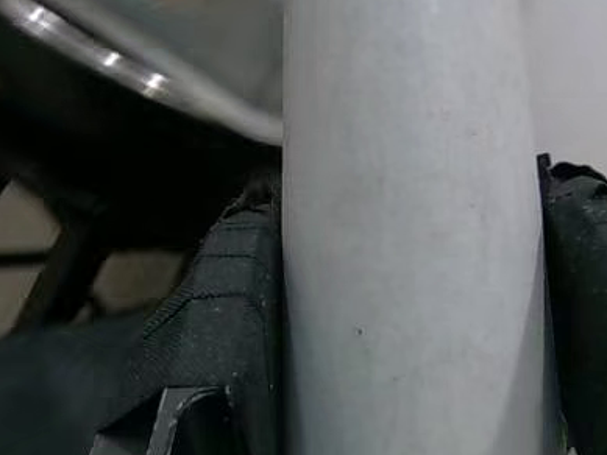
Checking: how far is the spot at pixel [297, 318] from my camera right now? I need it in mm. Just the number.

79

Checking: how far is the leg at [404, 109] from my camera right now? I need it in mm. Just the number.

74

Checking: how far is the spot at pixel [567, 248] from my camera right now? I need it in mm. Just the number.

75

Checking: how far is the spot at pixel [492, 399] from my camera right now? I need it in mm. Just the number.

71

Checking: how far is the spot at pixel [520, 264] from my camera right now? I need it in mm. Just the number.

75

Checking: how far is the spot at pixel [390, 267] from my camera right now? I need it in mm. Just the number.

73

